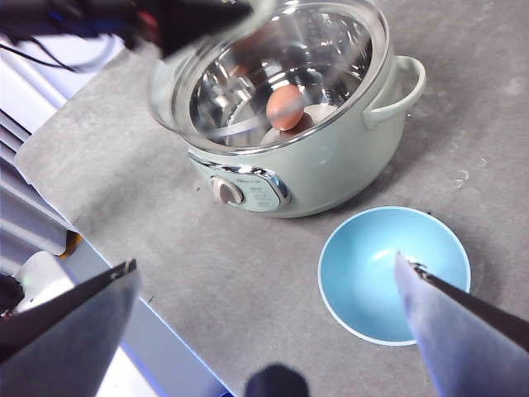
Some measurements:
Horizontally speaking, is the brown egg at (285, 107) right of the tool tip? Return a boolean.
True

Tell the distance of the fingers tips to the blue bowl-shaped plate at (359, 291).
Approximately 0.242 m

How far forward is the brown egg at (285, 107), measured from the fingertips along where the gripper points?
Approximately 0.309 m

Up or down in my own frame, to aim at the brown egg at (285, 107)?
Up

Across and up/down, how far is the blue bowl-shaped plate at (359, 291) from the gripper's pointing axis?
Right by 0.083 m; down by 0.138 m

